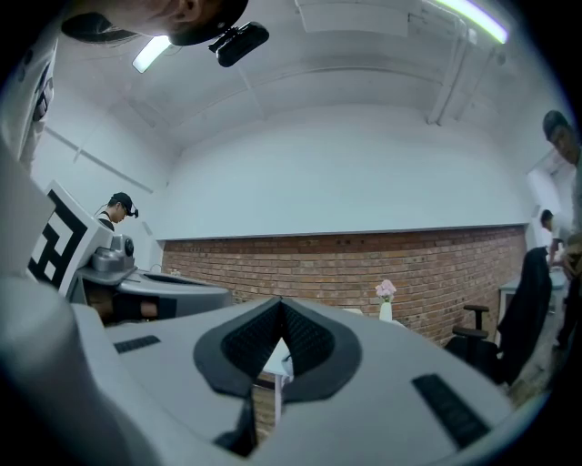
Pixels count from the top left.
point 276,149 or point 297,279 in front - point 297,279
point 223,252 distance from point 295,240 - 0.7 m
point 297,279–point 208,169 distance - 1.7 m
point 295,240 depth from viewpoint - 1.2 m
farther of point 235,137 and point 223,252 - point 235,137
